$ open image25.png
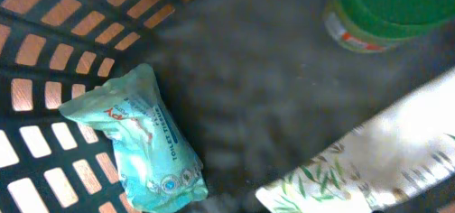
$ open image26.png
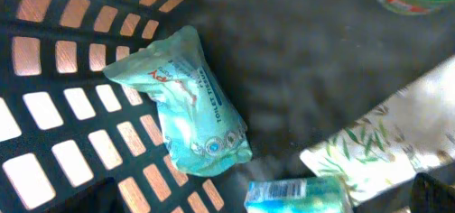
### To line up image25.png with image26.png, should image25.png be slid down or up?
up

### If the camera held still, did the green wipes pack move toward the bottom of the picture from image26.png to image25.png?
yes

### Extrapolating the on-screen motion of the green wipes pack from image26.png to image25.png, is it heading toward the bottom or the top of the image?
the bottom

